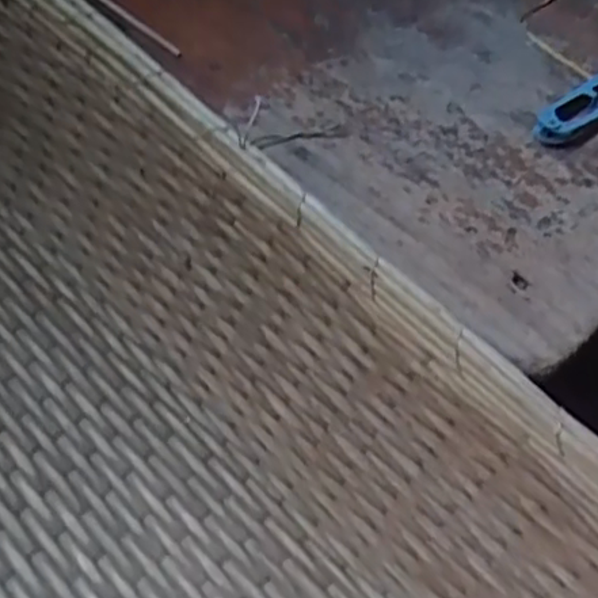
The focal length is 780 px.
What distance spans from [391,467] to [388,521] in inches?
1.27

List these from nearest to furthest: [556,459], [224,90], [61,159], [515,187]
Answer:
1. [556,459]
2. [515,187]
3. [224,90]
4. [61,159]

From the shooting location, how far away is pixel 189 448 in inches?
17.25

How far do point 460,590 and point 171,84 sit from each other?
0.259 metres

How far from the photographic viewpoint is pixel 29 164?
45.8 centimetres

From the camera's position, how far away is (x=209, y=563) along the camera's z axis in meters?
0.410

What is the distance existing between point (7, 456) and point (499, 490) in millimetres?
266

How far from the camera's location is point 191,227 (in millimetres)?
380

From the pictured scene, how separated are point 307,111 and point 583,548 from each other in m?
0.219

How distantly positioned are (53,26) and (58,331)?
180mm

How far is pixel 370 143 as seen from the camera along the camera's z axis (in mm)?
356

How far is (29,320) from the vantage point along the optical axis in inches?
18.43

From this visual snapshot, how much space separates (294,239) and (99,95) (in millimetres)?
132

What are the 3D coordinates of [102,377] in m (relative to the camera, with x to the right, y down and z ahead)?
(-0.115, 0.046, 0.455)

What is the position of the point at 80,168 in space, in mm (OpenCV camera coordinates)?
(-120, -72, 424)

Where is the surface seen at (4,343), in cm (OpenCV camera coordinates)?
(-17.5, 2.6, 46.1)

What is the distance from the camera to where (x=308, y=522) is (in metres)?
0.413

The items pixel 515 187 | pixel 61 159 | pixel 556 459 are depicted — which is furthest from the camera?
pixel 61 159

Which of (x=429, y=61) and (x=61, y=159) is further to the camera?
(x=61, y=159)

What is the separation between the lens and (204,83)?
1.224ft

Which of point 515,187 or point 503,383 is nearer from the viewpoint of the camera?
point 503,383

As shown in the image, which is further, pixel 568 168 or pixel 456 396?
pixel 568 168

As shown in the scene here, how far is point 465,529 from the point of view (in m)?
0.340
